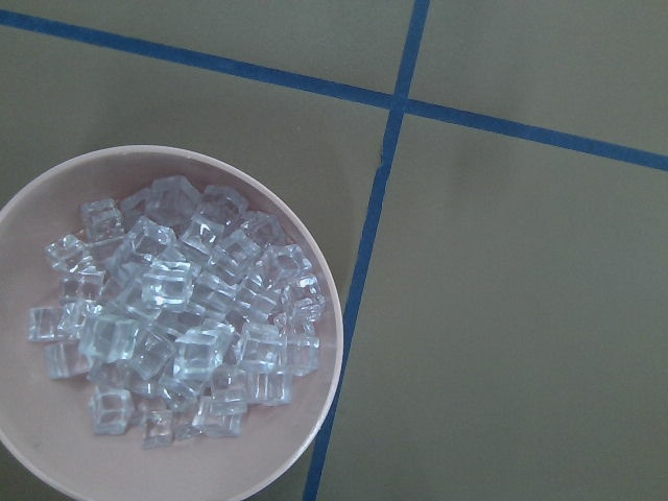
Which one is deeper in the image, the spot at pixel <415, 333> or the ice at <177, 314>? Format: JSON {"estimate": "spot at pixel <415, 333>"}
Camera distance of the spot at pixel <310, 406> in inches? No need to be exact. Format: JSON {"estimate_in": 11}
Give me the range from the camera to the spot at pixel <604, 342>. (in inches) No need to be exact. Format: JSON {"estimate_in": 14}
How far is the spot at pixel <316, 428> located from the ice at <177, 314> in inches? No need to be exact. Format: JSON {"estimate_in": 4}
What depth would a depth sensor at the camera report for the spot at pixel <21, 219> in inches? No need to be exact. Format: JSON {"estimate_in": 10}
